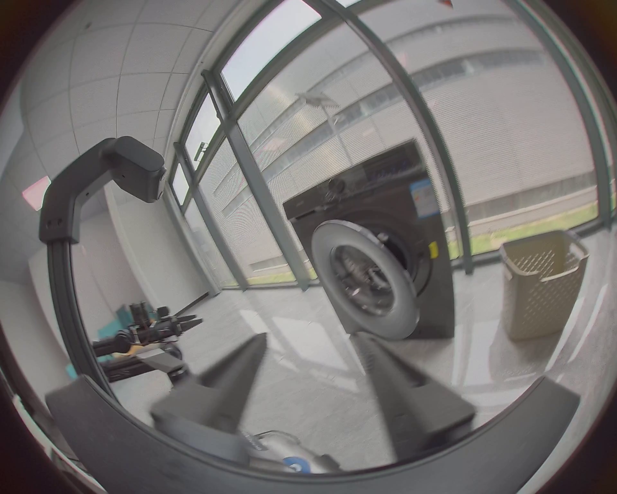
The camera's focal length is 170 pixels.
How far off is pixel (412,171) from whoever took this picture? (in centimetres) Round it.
41cm
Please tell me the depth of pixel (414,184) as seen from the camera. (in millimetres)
424mm
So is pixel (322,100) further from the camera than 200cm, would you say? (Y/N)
N
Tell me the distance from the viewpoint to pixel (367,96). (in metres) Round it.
0.82m
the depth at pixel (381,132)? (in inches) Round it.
35in
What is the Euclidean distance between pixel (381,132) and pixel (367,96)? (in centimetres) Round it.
27cm
